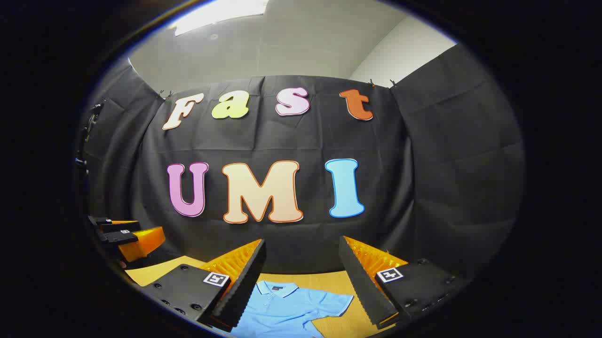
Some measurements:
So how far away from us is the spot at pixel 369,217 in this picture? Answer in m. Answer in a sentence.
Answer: The distance between the lens and the spot at pixel 369,217 is 0.641m.
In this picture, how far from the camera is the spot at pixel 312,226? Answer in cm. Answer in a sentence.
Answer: Relative to the camera, the spot at pixel 312,226 sits at a depth of 60.8cm.
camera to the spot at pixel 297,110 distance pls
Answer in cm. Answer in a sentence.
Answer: From the lens, the spot at pixel 297,110 is about 76.3cm away.
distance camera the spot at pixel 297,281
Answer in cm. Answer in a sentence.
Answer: The z-distance from the camera to the spot at pixel 297,281 is 48.2cm.
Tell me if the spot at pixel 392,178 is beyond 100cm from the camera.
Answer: no
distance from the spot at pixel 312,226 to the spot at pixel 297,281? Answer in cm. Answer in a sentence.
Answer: A string stretched from the spot at pixel 312,226 to the spot at pixel 297,281 would measure 30.2cm.
